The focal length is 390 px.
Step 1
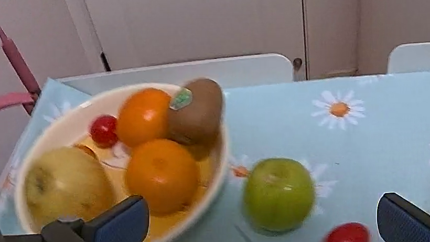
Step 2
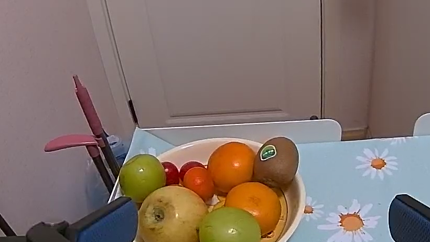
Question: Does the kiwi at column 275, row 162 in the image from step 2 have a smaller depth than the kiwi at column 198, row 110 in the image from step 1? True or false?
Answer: False.

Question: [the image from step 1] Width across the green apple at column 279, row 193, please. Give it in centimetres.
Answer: 5.2

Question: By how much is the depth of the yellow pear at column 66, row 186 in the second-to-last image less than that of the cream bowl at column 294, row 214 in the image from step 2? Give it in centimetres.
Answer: 13.4

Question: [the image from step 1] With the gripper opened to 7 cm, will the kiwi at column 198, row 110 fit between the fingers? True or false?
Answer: True.

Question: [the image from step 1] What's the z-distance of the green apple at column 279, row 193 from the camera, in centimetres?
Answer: 26.4

